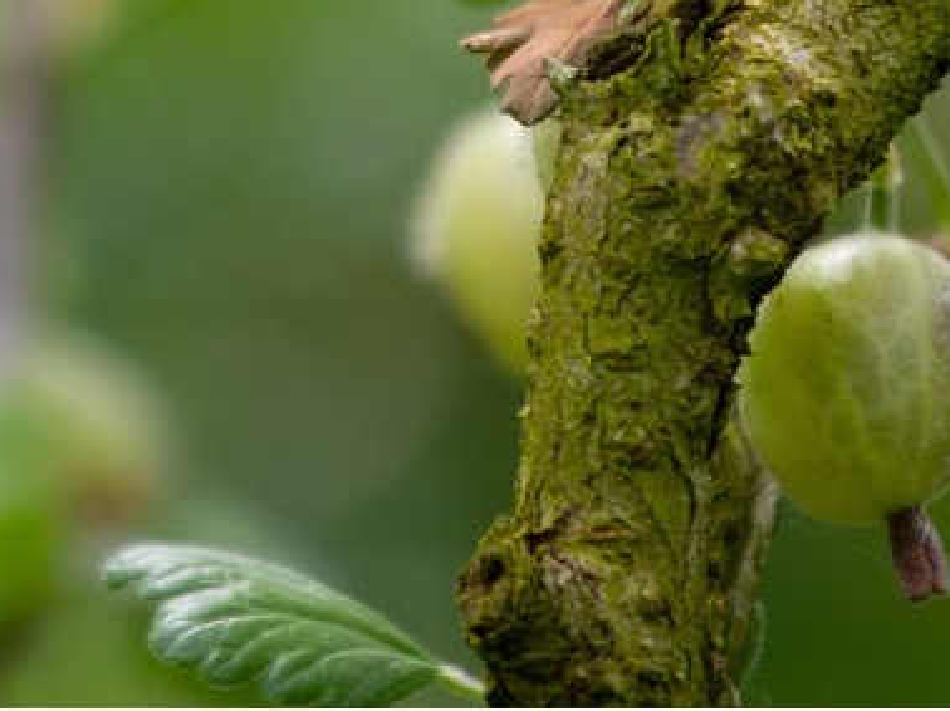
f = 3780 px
the gooseberry with dried sepal located at (870, 388) distance to camera	210mm
depth of point (848, 109)	198mm
range to point (586, 64)	203mm
